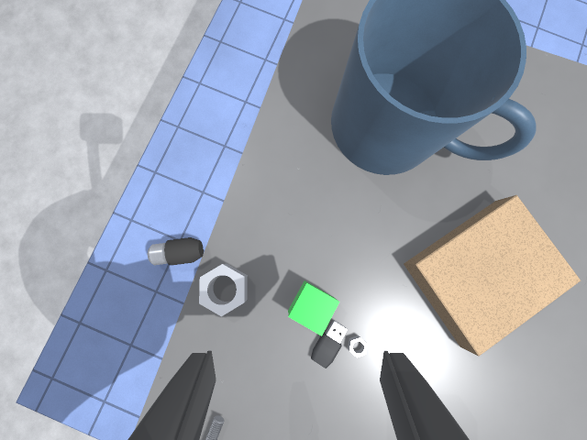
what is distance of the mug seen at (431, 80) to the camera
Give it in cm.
23.4 cm.
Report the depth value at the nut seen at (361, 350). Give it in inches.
8.6 in.
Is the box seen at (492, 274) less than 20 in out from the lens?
Yes.
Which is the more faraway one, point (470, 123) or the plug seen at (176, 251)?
The plug seen at (176, 251).
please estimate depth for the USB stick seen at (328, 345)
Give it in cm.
21.6 cm.
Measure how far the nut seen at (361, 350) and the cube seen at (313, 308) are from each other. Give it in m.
0.056 m.
